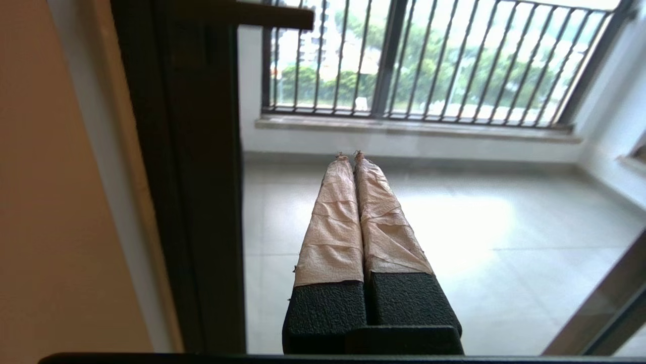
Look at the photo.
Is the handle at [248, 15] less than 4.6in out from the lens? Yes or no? no
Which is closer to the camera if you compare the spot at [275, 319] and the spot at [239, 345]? the spot at [239, 345]
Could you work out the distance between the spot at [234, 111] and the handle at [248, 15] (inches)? 4.2in
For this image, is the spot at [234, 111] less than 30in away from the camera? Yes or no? yes
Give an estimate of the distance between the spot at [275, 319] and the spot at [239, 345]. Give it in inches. 26.5in
